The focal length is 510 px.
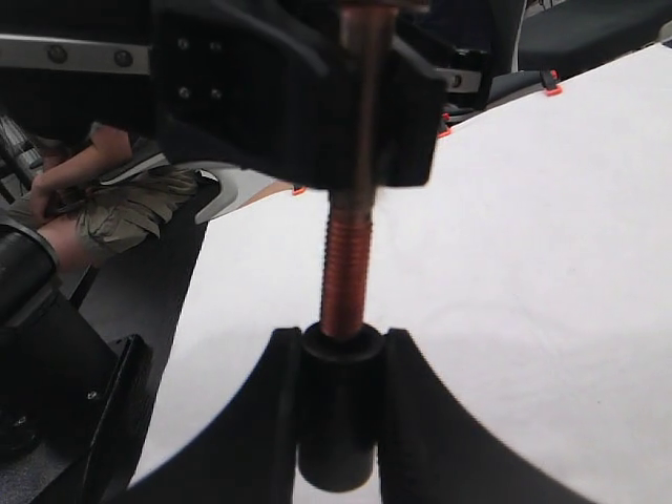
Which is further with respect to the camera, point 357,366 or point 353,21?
point 357,366

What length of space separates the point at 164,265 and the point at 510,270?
410mm

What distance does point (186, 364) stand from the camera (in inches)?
17.89

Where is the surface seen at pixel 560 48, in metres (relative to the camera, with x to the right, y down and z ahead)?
(0.479, -0.391, 1.121)

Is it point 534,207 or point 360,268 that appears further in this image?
point 534,207

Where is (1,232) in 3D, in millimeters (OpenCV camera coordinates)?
(-256, 2, 394)

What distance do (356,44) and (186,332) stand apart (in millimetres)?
457

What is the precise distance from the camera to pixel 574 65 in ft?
3.682

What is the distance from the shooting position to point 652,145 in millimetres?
450

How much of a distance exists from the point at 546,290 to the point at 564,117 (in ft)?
0.854

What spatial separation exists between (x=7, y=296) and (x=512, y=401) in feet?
1.178

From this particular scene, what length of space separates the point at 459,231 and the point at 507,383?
17.0 cm

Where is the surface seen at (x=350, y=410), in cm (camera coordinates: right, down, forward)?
(0.2, 3.8, 10.9)

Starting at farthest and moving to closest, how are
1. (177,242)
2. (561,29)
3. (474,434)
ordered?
1. (561,29)
2. (177,242)
3. (474,434)

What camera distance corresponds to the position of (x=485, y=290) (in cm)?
38.8

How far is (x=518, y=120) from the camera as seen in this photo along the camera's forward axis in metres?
0.583

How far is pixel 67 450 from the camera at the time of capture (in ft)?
1.311

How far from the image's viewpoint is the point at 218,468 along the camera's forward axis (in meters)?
0.072

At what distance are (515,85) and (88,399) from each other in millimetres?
593

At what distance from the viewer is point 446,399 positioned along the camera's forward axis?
0.293 ft

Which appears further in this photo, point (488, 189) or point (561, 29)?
point (561, 29)

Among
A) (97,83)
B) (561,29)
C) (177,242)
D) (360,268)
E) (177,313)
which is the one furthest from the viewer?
(561,29)

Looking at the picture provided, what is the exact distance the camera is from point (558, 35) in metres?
1.194
